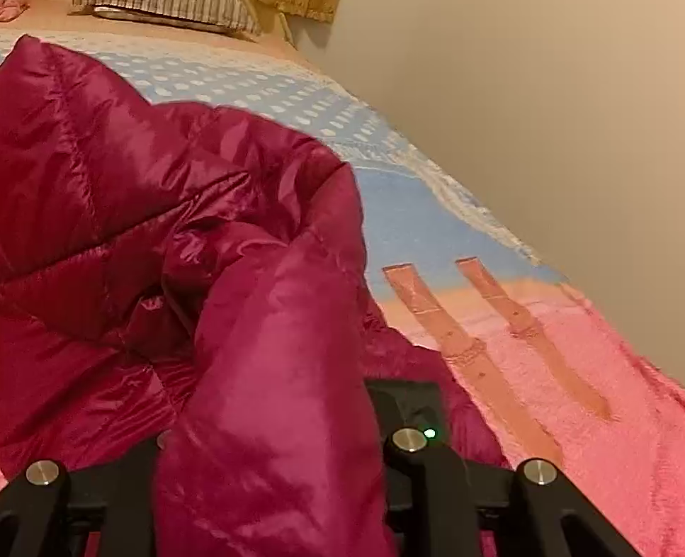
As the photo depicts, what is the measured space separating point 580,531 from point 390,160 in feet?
2.525

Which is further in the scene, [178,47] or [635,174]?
[635,174]

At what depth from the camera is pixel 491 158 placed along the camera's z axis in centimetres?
165.7

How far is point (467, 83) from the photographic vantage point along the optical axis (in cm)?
171.9

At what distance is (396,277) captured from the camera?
47.8 centimetres

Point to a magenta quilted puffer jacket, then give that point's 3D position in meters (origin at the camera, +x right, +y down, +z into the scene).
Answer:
[112,209], at (-0.073, -0.021, 0.124)

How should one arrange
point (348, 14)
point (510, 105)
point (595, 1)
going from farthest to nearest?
point (348, 14), point (510, 105), point (595, 1)

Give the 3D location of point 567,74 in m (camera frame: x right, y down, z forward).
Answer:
(0.832, -0.698, 1.299)

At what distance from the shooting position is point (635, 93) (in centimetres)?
108.7

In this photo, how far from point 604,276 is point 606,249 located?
0.086 m

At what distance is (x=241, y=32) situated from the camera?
134.3 cm

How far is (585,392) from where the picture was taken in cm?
43.0

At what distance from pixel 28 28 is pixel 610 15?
1.803 metres

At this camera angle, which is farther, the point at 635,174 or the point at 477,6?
the point at 477,6

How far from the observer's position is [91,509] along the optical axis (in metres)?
0.061

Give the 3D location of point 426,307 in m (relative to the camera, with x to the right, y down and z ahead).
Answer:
(0.088, 0.031, 0.456)

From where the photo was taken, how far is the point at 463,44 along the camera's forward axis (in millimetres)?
1701

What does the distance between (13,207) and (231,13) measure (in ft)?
4.803

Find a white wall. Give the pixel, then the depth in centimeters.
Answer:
(600, 38), 115.4 centimeters
